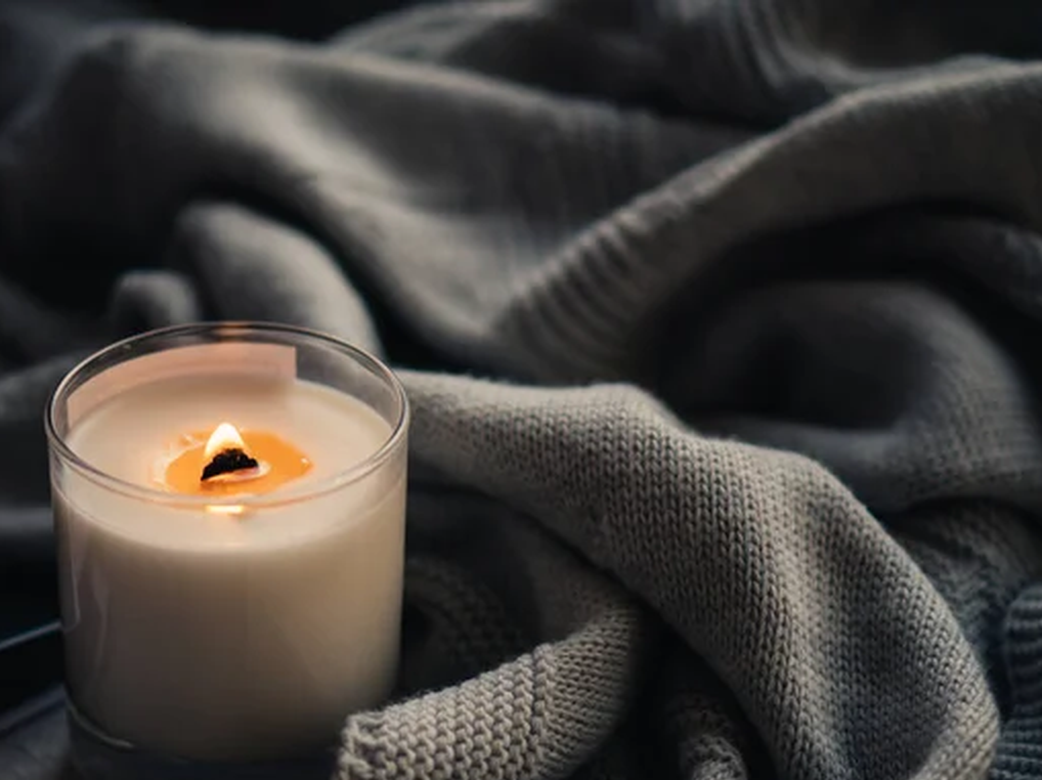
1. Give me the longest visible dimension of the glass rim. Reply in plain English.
Around 8.0 cm, longest side.
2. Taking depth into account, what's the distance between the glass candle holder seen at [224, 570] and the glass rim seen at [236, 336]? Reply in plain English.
My estimate is 7.8 cm.
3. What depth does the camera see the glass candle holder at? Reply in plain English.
Roughly 48.4 cm.
